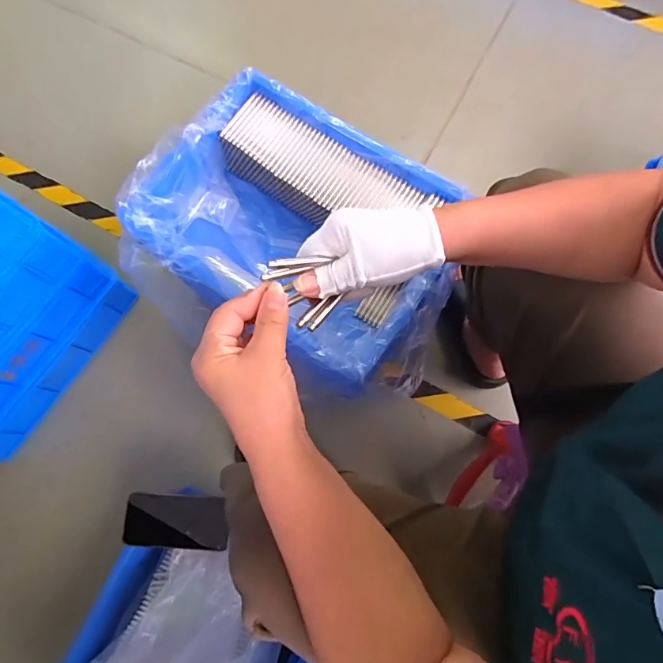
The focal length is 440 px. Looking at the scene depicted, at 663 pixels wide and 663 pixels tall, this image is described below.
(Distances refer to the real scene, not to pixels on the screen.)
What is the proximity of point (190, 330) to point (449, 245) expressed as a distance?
466 millimetres

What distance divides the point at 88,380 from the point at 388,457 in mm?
614

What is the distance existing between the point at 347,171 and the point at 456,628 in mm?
559

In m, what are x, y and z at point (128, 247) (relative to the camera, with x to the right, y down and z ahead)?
(-0.282, -0.117, 0.614)

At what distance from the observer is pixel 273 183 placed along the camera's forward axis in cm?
66.4

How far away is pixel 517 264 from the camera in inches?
14.54

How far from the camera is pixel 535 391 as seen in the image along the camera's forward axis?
1.571ft

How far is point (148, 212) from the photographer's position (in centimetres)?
61.3

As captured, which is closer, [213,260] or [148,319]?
[213,260]

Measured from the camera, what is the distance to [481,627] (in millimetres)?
336

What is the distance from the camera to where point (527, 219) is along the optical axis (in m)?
0.34

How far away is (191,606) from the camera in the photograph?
64.3 cm

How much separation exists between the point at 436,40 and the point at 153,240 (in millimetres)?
1046

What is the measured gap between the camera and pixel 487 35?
3.753 ft

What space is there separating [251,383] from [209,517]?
465mm

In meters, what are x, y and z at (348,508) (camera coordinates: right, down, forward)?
(0.012, 0.128, 0.321)

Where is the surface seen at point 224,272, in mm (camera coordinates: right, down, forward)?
(-139, -78, 575)

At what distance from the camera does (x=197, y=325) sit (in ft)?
2.18

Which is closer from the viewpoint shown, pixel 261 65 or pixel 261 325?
pixel 261 325

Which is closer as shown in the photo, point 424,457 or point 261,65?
point 424,457

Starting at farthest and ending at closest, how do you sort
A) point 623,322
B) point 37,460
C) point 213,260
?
point 37,460 → point 213,260 → point 623,322

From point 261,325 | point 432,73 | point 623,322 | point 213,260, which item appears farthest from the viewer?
point 432,73

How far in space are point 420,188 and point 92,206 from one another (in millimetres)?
714
